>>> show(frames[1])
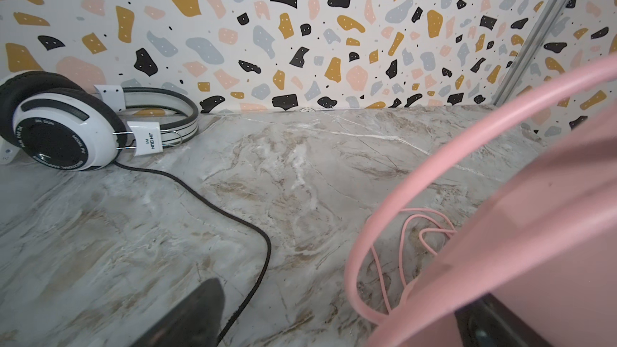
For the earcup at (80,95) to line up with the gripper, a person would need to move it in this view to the right.
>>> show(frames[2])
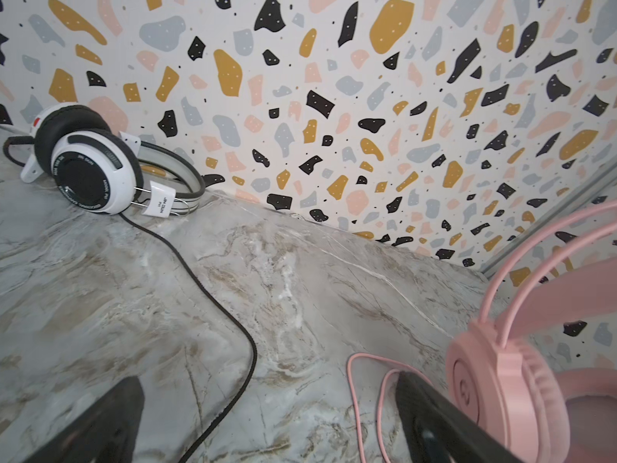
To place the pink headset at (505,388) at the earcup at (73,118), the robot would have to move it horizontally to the left in the image.
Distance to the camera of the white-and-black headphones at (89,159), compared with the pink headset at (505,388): farther.
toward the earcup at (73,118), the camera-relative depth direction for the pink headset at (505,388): farther
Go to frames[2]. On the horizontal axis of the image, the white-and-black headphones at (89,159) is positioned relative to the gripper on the left.
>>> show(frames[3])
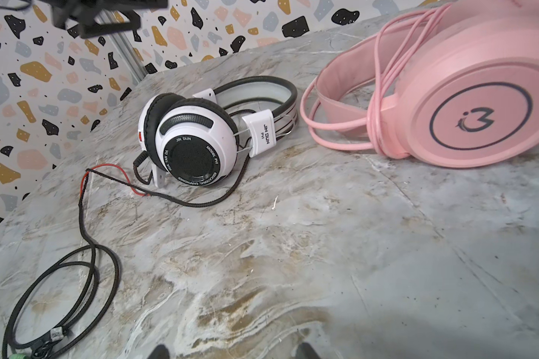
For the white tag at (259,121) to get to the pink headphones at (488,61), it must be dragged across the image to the right.
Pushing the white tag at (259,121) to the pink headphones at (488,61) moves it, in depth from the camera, closer
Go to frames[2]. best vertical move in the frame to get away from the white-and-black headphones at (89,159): down
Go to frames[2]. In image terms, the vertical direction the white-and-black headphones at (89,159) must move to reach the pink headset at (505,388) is down.
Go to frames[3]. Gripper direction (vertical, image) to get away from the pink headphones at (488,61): down.
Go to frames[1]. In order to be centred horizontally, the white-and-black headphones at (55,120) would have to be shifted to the right.
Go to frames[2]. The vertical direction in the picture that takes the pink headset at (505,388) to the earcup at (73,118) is up.
